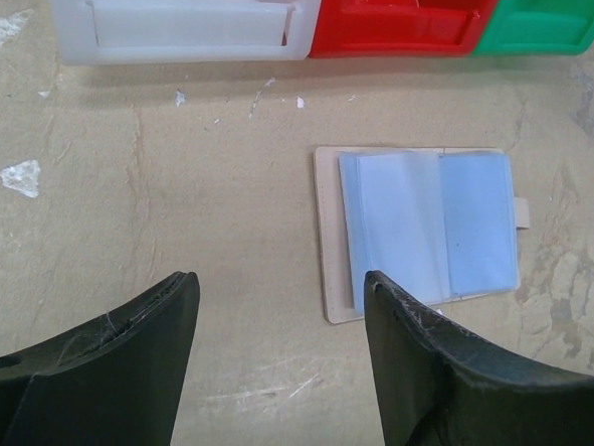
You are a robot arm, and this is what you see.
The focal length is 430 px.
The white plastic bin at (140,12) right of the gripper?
No.

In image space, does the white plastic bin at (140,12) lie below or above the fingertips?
Above.

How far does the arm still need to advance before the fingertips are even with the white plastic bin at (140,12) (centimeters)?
10.4 centimeters.

